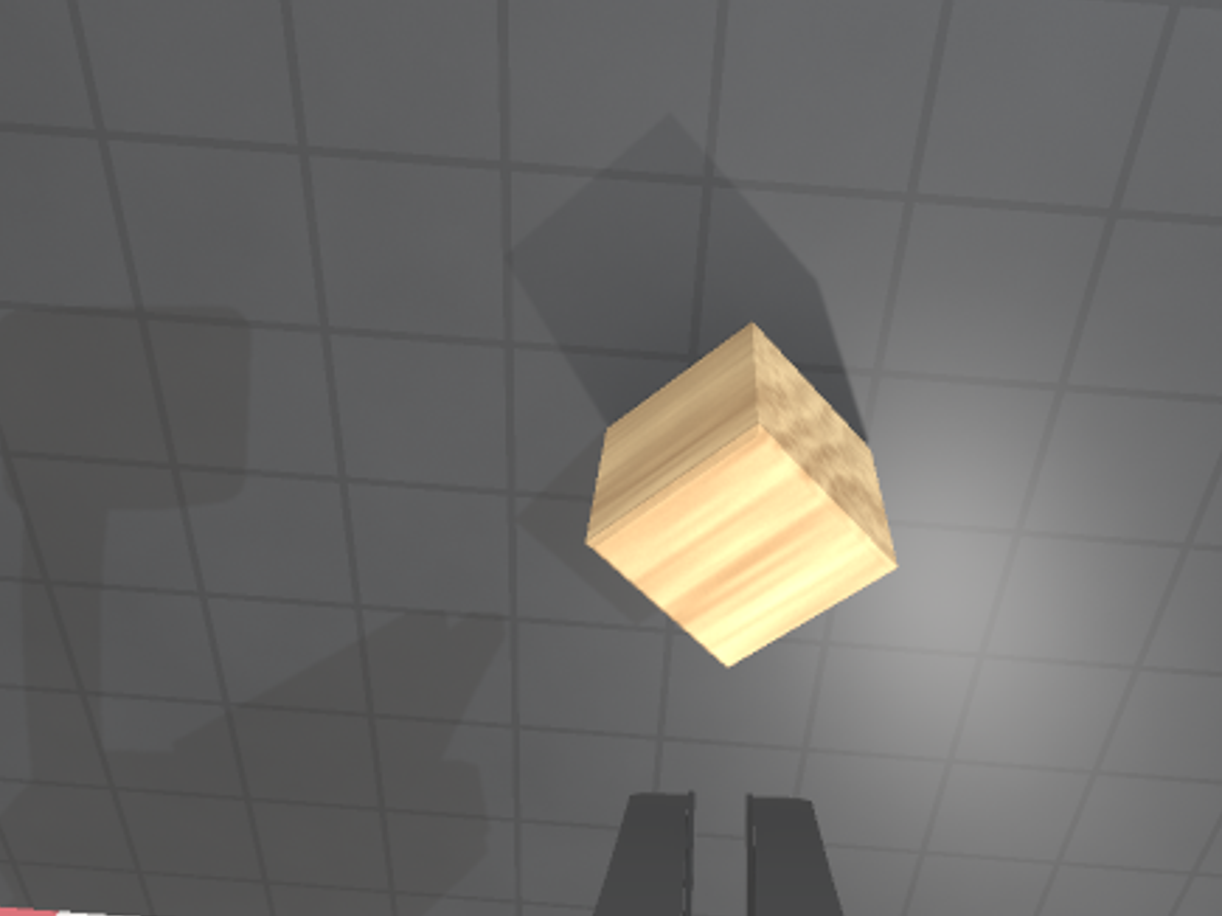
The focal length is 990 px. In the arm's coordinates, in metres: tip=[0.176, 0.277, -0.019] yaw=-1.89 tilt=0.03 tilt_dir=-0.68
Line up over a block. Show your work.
Block: at (740, 501)
Going straight down, the gripper lands at: (720, 478)
Offset right in the image ≈ 0.004 m
Offset up in the image ≈ -0.005 m
Image right, in the arm's axes = (cos(yaw), sin(yaw)) = (cos(-1.89), sin(-1.89)) = (-0.314, -0.949)
Image up, in the arm's axes = (-sin(yaw), cos(yaw)) = (0.949, -0.314)
Move = offset right × image right + offset up × image up = 0.004 × (-0.314, -0.949) + (-0.005) × (0.949, -0.314) = (-0.006, -0.002) m
Goal = tip + move = (0.176, 0.277) + (-0.006, -0.002) = (0.170, 0.275) m
Distance to move = √((-0.006)² + (-0.002)²) = 0.006 m
Lined up to begin with (within 0.02 m)? 0.006 < 0.02, so yes
